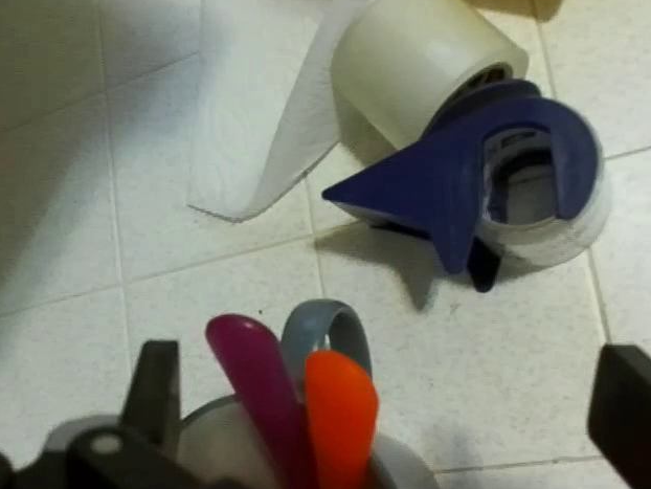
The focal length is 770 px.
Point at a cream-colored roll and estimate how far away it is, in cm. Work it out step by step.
Location: (421, 51)
Endpoints: (368, 119), (474, 9)
Apparent size = sqrt((474 - 368)^2 + (119 - 9)^2) = 153 px
True size ≈ 5.4 cm
Distance from the camera = focal length * true size / apparent size = 770 * 5.4 / 153 = 27.2 cm
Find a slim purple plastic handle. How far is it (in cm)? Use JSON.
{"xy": [244, 342], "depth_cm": 19.7}
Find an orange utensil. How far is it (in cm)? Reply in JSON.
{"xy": [341, 392], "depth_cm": 18.3}
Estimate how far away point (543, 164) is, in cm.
30.0
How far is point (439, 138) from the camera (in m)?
0.27
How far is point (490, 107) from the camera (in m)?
0.26
